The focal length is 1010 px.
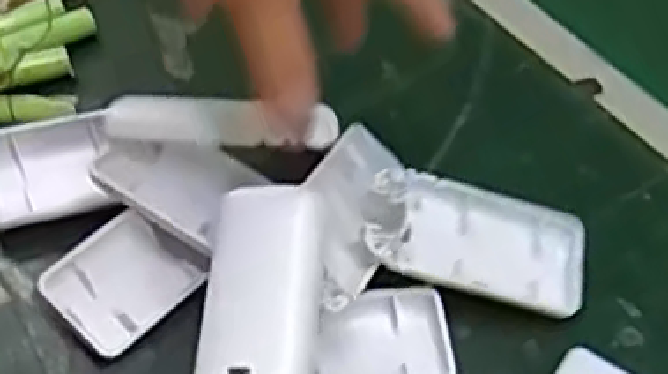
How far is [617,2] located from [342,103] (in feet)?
1.05

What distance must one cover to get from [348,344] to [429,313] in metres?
0.04

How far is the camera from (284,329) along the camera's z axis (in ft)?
1.20

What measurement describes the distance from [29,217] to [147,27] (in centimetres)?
14.6

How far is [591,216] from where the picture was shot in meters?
0.45

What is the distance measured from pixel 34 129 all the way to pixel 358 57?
0.16 m

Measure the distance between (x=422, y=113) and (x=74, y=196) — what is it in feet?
0.56

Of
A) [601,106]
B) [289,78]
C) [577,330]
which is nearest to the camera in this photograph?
[289,78]

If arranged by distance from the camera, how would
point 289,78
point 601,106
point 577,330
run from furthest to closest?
point 601,106
point 577,330
point 289,78

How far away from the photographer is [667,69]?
72.2 cm

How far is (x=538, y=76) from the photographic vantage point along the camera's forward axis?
0.51m

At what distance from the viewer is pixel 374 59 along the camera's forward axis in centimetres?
50.9

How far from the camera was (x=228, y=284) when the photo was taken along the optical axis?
37.7 cm

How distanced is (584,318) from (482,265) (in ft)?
0.16

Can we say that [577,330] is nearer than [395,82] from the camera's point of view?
Yes

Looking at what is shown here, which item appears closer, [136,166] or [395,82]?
[136,166]

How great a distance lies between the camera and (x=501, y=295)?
1.333 feet

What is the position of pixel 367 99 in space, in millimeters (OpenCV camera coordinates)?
(17, -43, 497)

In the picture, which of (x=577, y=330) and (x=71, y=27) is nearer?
(x=577, y=330)

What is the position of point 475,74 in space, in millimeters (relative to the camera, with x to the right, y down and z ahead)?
(70, -56, 501)

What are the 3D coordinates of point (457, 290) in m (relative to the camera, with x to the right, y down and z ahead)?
(0.050, 0.042, 0.408)

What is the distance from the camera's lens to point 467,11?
20.48 inches

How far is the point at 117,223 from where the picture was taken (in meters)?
0.42
